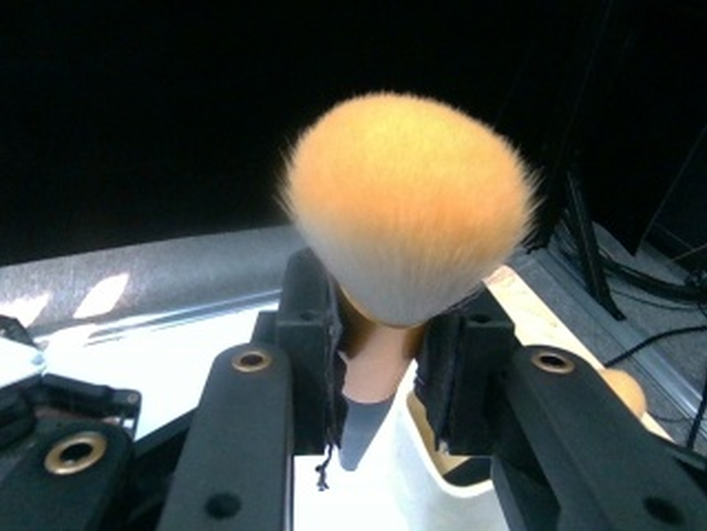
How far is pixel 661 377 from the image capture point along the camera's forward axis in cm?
124.6

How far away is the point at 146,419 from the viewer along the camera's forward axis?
41.8 centimetres

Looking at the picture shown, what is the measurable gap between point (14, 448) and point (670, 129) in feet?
4.15

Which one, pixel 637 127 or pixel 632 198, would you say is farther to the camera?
pixel 632 198

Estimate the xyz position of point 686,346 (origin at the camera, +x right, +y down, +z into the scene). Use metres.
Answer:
(0.887, 0.215, 1.329)

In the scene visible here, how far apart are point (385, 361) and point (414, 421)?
23.8 cm

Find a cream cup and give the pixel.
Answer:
(412, 487)

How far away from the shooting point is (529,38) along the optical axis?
1.02 meters

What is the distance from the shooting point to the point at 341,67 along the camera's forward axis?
802 mm

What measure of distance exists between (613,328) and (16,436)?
1.44 meters

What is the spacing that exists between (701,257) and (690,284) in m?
0.10

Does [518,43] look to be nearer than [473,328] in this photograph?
No

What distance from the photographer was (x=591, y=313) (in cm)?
140.8

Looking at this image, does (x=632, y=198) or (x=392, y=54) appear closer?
(x=392, y=54)

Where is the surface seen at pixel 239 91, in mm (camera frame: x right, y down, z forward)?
(-174, -265, 724)

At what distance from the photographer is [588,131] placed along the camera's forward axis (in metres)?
1.30

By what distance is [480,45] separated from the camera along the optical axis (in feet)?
3.12

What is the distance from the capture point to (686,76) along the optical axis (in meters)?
1.00
